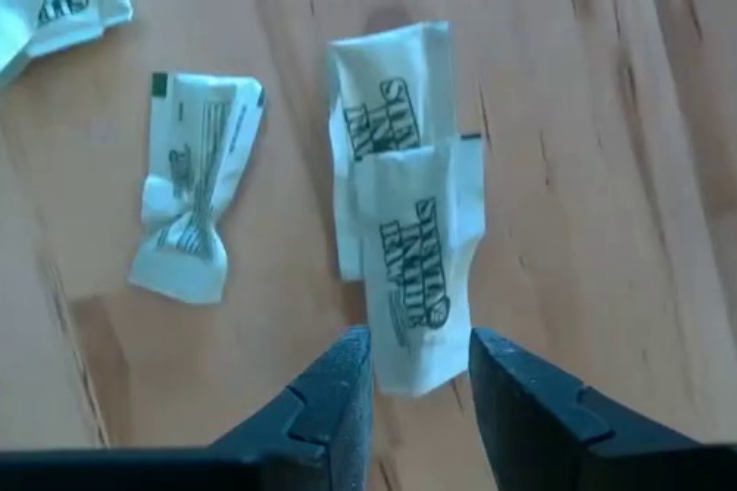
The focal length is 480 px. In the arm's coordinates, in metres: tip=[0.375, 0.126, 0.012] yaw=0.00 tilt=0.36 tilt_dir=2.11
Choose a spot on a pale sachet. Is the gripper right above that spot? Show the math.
Pale sachet: pixel (205, 106)
Spot straight below the gripper: (427, 340)
Error right in the image: about -0.063 m
Error up in the image: about 0.061 m
Image right, in the arm's axes = (cos(yaw), sin(yaw)) = (cos(0.00), sin(0.00)) = (1.000, 0.000)
Image up, in the arm's axes = (-sin(yaw), cos(yaw)) = (0.000, 1.000)
Move = error right * image right + error up * image up = -0.063 * (1.000, 0.000) + 0.061 * (0.000, 1.000) = (-0.063, 0.061) m
Target = tip + move = (0.375, 0.126) + (-0.063, 0.061) = (0.312, 0.187) m
Distance to move = sqrt((-0.063)^2 + 0.061^2) = 0.088 m
Lined up (within 0.02 m)? 0.088 >= 0.02, so no
